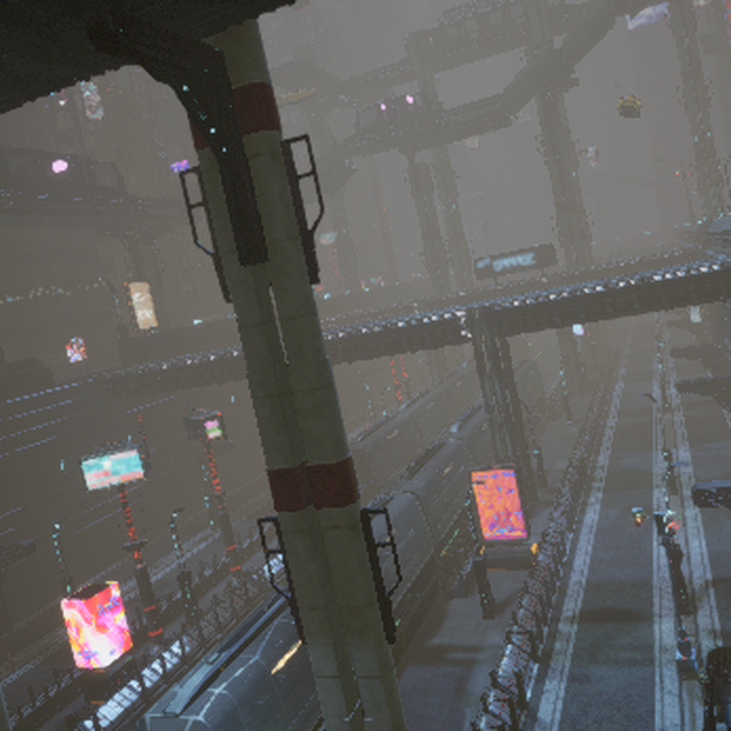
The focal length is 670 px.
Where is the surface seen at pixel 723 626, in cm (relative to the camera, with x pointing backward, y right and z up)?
(-2329, 1269, -917)

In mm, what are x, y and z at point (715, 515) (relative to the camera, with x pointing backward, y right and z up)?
(-31952, 17145, -7250)

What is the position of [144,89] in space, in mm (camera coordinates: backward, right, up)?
(-69783, -22354, 28437)

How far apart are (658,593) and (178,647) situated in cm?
2036

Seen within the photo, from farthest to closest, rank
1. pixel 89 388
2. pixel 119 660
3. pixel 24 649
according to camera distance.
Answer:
pixel 89 388, pixel 24 649, pixel 119 660

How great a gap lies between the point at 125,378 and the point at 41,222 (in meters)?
13.2

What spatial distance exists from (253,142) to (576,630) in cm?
2086

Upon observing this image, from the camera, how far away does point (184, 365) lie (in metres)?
43.4

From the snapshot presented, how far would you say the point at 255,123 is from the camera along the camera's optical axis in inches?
610

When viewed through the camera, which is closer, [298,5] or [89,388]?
[89,388]

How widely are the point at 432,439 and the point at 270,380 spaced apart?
118 feet

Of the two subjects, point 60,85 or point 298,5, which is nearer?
point 60,85

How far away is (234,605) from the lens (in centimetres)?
3409

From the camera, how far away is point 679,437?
44845 mm

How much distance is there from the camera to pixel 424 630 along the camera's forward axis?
1178 inches

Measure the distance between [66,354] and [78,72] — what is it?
46.5m

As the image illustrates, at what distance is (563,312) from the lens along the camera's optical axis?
1325 inches

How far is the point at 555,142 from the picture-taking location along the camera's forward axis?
64.9 metres

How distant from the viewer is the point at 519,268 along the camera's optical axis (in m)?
61.1

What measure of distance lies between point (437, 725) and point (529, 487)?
1816 centimetres

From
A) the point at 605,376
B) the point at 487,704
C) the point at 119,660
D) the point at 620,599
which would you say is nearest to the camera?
the point at 487,704

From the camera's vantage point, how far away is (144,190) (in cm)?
6938

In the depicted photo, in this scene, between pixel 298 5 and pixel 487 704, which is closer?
pixel 487 704
